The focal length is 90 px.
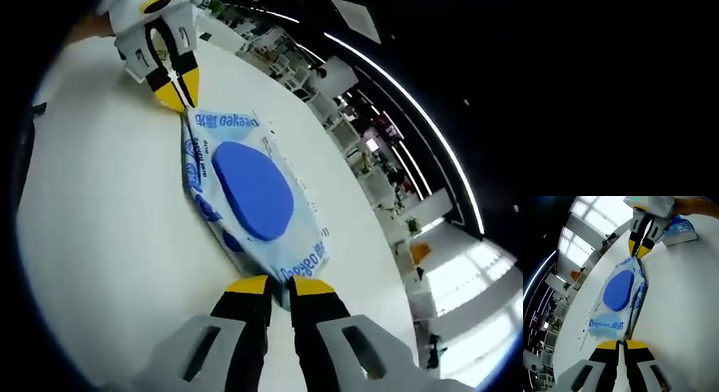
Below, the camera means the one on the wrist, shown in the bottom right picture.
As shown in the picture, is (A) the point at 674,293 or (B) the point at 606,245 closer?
(A) the point at 674,293

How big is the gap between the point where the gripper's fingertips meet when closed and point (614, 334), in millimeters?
18

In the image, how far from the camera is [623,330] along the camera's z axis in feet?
0.40

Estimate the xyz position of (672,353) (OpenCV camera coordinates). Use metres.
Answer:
(0.058, 0.065, 0.066)

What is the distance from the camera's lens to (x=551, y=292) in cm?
379.3

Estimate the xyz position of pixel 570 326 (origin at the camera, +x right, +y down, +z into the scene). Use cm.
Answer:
(-28.6, 17.5, 39.7)

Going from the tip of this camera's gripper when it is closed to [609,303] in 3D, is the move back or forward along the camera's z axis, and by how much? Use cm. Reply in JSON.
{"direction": "forward", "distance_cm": 6.5}

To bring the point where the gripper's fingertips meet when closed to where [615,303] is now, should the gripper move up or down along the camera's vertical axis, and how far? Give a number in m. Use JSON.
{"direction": "up", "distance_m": 0.039}

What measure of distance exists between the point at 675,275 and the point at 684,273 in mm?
16

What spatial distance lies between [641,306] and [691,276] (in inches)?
3.88

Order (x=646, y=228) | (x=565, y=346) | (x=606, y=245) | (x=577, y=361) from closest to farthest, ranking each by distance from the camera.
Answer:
(x=577, y=361), (x=565, y=346), (x=646, y=228), (x=606, y=245)

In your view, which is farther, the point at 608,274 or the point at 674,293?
the point at 608,274

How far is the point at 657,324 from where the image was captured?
10.3 centimetres

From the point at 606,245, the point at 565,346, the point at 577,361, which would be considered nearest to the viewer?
the point at 577,361

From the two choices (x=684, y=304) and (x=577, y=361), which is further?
(x=577, y=361)

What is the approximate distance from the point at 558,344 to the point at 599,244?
3.07 meters

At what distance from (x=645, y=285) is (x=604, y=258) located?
694 mm

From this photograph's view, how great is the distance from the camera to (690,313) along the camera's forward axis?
0.253ft

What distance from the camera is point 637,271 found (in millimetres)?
188

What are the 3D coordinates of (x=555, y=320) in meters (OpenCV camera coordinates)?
(-2.203, 0.836, 2.150)

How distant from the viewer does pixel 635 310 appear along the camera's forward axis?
0.438 feet

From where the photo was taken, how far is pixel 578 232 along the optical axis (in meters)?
2.28

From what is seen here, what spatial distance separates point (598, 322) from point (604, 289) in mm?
97

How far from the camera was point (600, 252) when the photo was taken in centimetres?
237.0

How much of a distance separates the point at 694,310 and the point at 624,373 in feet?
0.42

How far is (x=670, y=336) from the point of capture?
0.08 metres

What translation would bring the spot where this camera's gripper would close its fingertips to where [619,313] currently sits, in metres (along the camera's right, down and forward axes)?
(-0.004, -0.022, 0.037)
